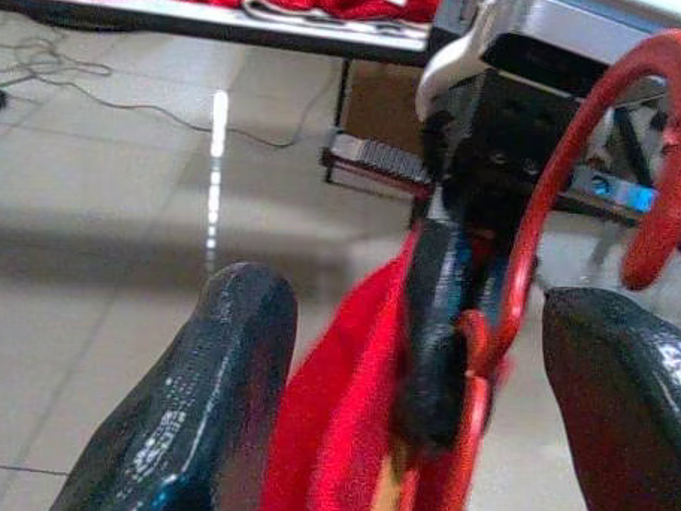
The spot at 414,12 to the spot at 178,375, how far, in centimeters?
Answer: 87.0 centimeters
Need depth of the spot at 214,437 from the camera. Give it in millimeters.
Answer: 63 millimeters
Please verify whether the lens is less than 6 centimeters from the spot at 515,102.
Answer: no
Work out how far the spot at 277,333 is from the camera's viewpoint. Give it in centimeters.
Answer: 9.1 centimeters
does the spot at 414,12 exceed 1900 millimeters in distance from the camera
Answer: no
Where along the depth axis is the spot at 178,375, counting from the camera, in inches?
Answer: 2.7 inches
